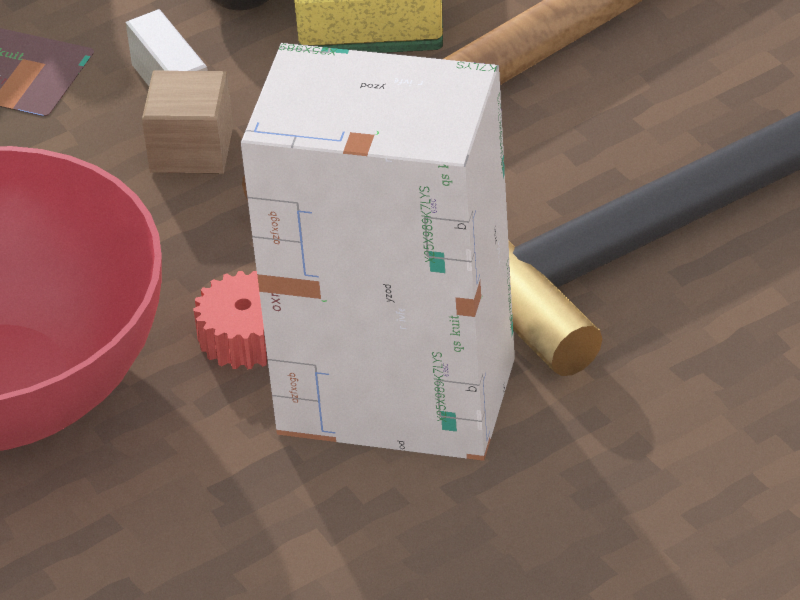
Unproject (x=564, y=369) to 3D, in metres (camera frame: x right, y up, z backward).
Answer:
(0.072, -0.030, -1.482)

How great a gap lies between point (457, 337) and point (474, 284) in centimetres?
3.0

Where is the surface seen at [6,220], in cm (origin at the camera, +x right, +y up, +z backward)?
(-17.8, 3.6, -153.4)

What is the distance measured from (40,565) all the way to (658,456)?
0.27 meters

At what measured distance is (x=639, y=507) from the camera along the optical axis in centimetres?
142.8

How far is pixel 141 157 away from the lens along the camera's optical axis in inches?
63.47

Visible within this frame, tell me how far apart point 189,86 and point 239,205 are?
6.2 cm

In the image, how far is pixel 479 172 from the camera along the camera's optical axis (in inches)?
53.83

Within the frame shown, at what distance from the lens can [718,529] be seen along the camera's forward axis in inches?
55.74

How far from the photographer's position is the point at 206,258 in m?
1.56

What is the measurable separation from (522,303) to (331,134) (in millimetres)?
170

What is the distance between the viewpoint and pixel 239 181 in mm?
1595

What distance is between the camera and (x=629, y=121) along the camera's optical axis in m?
1.61

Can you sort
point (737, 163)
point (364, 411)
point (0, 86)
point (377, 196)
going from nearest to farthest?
point (377, 196), point (364, 411), point (737, 163), point (0, 86)

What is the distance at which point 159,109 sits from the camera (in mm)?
1582

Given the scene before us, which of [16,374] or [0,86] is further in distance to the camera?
[0,86]

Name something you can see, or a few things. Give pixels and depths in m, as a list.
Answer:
- block [187, 122]: 1.578 m
- gear [232, 321]: 1.498 m

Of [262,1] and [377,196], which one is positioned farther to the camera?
[262,1]
